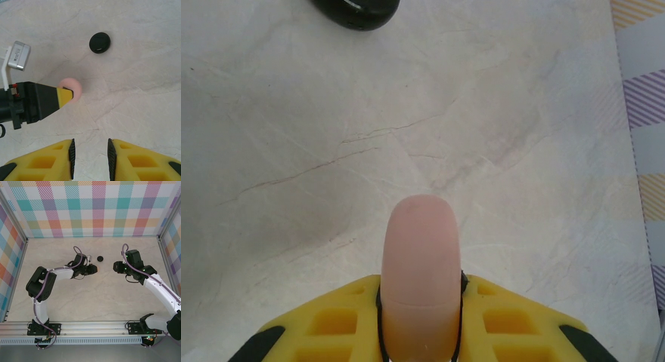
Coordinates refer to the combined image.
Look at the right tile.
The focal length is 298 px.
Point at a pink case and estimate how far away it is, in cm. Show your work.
Position in the image: (420, 264)
Endpoints: (380, 278), (460, 278)
Apparent size = 460 - 380 = 80 px
True size ~ 2.0 cm
Distance = focal length * true size / apparent size = 298 * 2.0 / 80 = 7.5 cm
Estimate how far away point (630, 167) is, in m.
0.47
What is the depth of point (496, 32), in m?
0.23
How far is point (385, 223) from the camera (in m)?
0.15
